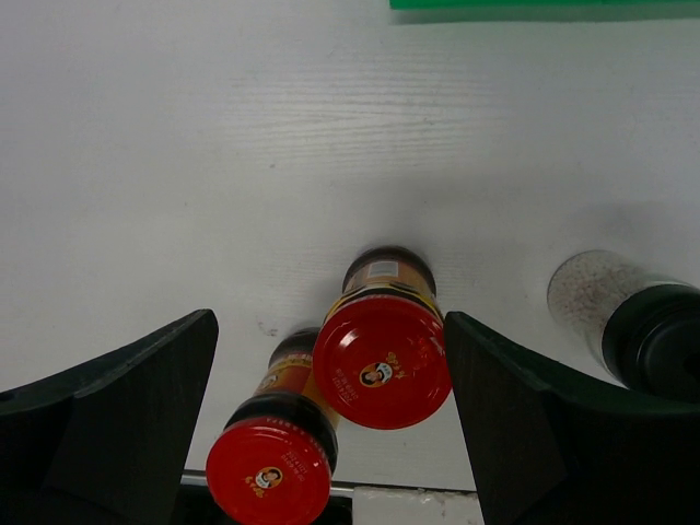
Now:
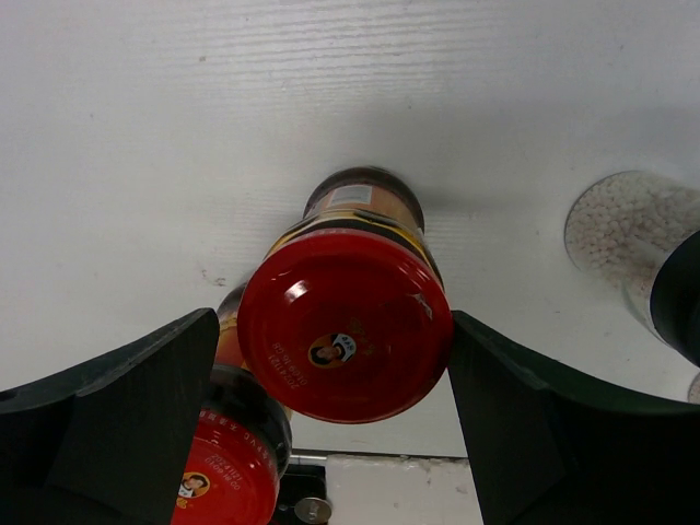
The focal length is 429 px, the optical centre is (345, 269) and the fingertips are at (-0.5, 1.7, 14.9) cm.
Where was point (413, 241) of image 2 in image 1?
[429, 303]
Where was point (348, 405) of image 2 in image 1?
[386, 414]
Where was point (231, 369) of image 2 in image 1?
[293, 394]
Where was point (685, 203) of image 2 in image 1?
[632, 276]
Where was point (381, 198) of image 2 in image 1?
[405, 271]
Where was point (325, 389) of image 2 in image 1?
[370, 402]
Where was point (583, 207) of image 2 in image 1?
[559, 277]
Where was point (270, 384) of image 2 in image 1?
[332, 399]
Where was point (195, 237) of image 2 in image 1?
[255, 297]
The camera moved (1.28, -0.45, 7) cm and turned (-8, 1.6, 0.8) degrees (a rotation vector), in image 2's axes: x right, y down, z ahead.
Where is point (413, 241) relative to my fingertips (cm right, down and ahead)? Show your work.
Same point in image 1: (429, 303)
Lens distortion: small
Corrected for the turn = (429, 303) rotated by (8, -1.6, -0.8) degrees = (417, 242)
Parallax in x = 417 - 413 = 4 px, too small to triangulate
Estimated depth: about 14.0 cm
Right of the camera = (x - centre x) * depth / focal length = (413 - 345) * 14.0 / 429 = 2.2 cm
Down from the camera = (y - centre y) * depth / focal length = (241 - 269) * 14.0 / 429 = -0.9 cm
From the fingertips = (right, down, depth) - fingertips = (2.2, -0.9, 14.0) - (-0.5, 1.7, 14.9) = (2.7, -2.6, -0.9) cm
Between the fingers? no
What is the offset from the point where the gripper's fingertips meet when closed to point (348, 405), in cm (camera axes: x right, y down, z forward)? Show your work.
Same point in image 1: (386, 414)
Lens distortion: small
Corrected for the turn = (386, 414) rotated by (8, -1.6, -0.8) degrees = (374, 349)
Parallax in y = 349 - 405 = -56 px
Pixels from centre = 349 - 269 = 80 px
Depth = (focal length * move down - pixels from centre * move ahead) / parallax = (429 * (-0.45) - 80 * 7) / (-56) = (-193.05 - 560) / (-56) = -753.05 / (-56) = 13.4 cm
Right of the camera = (x - centre x) * depth / focal length = (348 - 345) * 13.4 / 429 = 0.1 cm
Down from the camera = (y - centre y) * depth / focal length = (405 - 269) * 13.4 / 429 = 4.2 cm
From the fingertips = (right, down, depth) - fingertips = (0.1, 4.2, 13.4) - (-0.5, 1.7, 14.9) = (0.6, 2.5, -1.5) cm
Between the fingers? maybe
